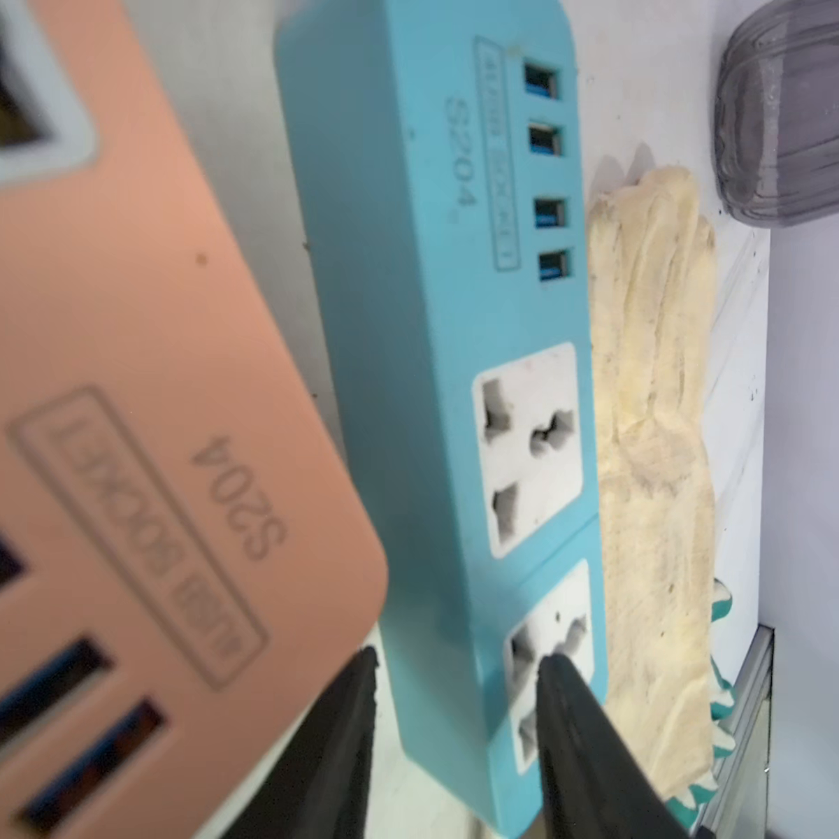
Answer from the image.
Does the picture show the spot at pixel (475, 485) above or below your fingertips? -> above
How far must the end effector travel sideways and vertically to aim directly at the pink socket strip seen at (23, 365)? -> left by 1.5 inches; up by 2.9 inches
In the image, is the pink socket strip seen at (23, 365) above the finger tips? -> yes
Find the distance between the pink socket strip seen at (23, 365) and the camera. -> 1.6 inches
